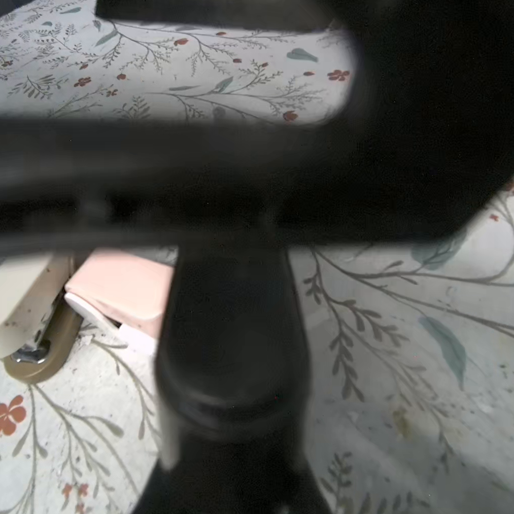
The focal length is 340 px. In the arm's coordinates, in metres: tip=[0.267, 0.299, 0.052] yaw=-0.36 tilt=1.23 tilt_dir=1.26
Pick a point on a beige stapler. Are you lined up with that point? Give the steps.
Beige stapler: at (11, 313)
Going straight down, the gripper lands at: (229, 414)
Gap right in the image ≈ -0.084 m
Gap up in the image ≈ 0.038 m
Image right, in the arm's axes = (cos(yaw), sin(yaw)) = (cos(-0.36), sin(-0.36)) = (0.936, -0.352)
Image up, in the arm's axes = (-sin(yaw), cos(yaw)) = (0.352, 0.936)
Move = gap right × image right + gap up × image up = -0.084 × (0.936, -0.352) + 0.038 × (0.352, 0.936) = (-0.065, 0.065) m
Goal = tip + move = (0.267, 0.299) + (-0.065, 0.065) = (0.202, 0.364) m
Length of the move = √((-0.065)² + 0.065²) = 0.092 m
Lined up (within 0.02 m)? 0.092 ≥ 0.02, so no
